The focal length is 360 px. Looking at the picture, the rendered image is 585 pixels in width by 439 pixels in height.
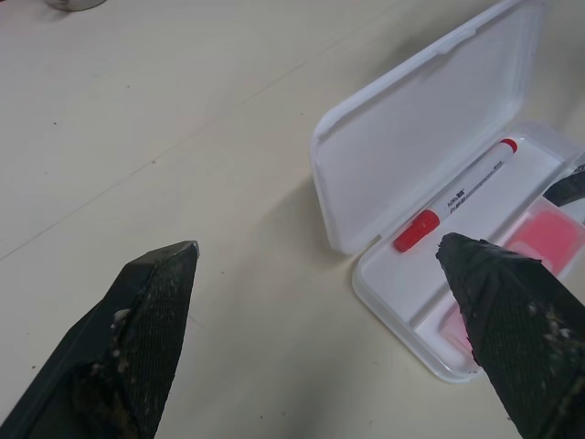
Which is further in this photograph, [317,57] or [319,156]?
[317,57]

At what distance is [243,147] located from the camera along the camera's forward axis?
271 mm

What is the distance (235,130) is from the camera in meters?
0.282

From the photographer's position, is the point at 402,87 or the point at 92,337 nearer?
the point at 92,337

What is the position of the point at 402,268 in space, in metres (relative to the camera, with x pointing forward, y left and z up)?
(0.219, -0.067, -0.029)

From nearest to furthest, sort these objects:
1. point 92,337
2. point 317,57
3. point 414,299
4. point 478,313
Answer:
1. point 92,337
2. point 478,313
3. point 414,299
4. point 317,57

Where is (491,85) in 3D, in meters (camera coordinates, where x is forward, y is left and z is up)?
(0.237, -0.132, 0.091)

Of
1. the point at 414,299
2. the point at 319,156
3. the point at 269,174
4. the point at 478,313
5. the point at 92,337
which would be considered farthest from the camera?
the point at 269,174

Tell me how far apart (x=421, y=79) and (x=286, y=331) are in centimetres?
15.1

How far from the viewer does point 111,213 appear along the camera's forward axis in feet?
0.782

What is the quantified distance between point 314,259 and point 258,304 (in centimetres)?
4.4

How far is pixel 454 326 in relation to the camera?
0.202 m

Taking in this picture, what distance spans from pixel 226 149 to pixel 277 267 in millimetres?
105

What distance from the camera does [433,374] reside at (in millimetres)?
190

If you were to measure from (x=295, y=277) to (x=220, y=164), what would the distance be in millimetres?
104

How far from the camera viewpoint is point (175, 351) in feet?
0.272

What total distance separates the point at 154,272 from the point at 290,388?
13.7 centimetres

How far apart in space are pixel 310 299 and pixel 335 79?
0.662ft

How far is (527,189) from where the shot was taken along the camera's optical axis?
24.8 centimetres

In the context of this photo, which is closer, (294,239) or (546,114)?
(294,239)

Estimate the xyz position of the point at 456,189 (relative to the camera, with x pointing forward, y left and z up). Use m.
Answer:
(0.246, -0.113, 0.022)

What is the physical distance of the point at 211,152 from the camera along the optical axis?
0.882 ft

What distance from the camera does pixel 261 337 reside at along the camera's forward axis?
197 millimetres
